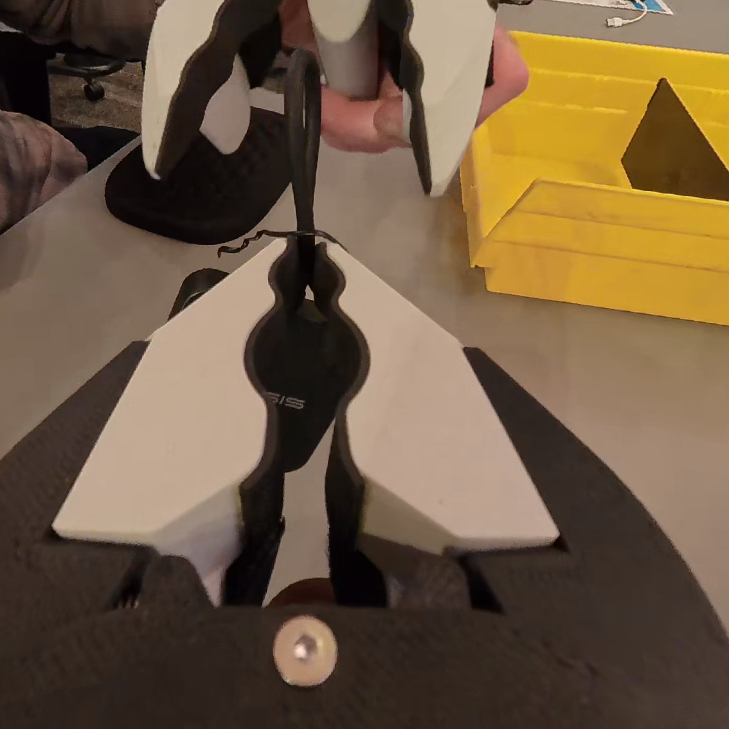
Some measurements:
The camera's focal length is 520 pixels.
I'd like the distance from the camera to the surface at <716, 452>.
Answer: Approx. 32.2 centimeters
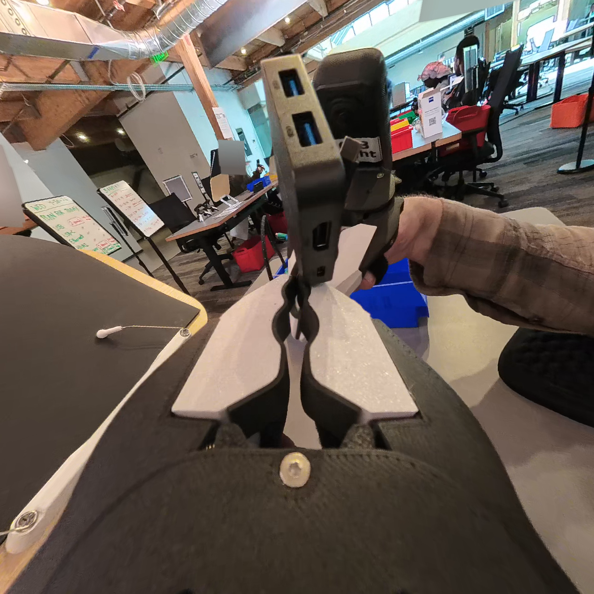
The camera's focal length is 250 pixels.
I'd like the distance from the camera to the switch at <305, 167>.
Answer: Approx. 6.4 centimeters
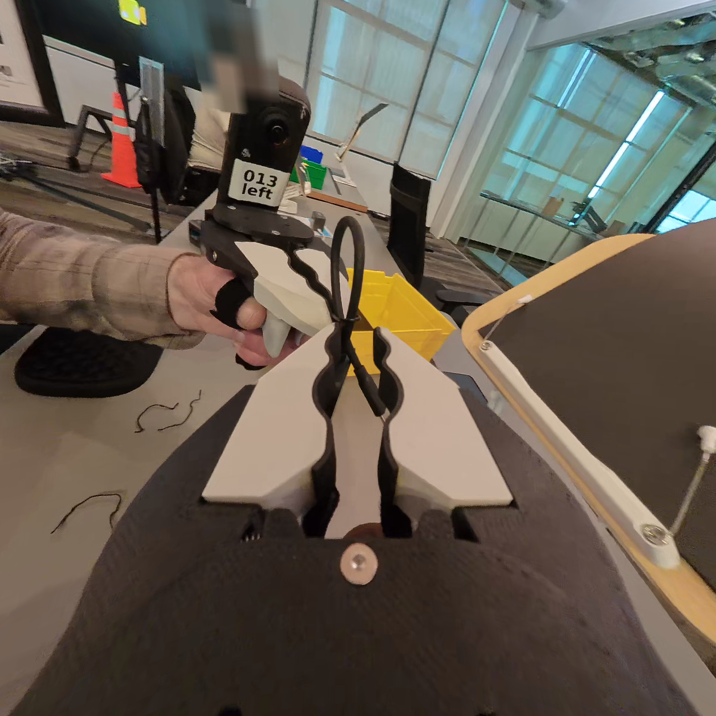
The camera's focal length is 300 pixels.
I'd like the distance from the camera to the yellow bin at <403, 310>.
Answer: Approx. 62.3 centimeters
